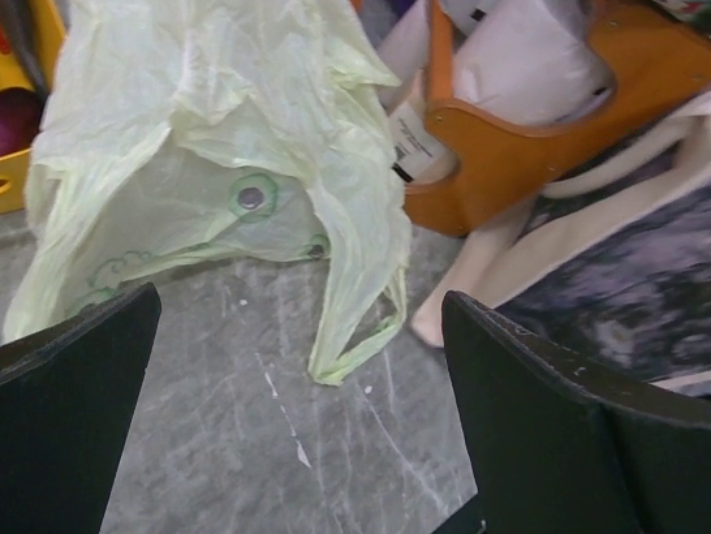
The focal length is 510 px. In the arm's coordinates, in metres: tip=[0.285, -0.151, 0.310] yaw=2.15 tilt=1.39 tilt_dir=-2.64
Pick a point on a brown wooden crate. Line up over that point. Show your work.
Brown wooden crate: at (528, 145)
Going straight down, the gripper lands at: (150, 428)
Offset right in the image ≈ 0.259 m
Offset up in the image ≈ 0.233 m
Image right, in the arm's axes = (cos(yaw), sin(yaw)) = (cos(2.15), sin(2.15)) = (-0.547, 0.837)
Image up, in the arm's axes = (-sin(yaw), cos(yaw)) = (-0.837, -0.547)
Move = offset right × image right + offset up × image up = 0.259 × (-0.547, 0.837) + 0.233 × (-0.837, -0.547) = (-0.337, 0.089) m
Goal = tip + move = (0.285, -0.151) + (-0.337, 0.089) = (-0.052, -0.062) m
Distance to move = √((-0.337)² + 0.089²) = 0.349 m
Already lined up (within 0.02 m)? 0.349 ≥ 0.02, so no
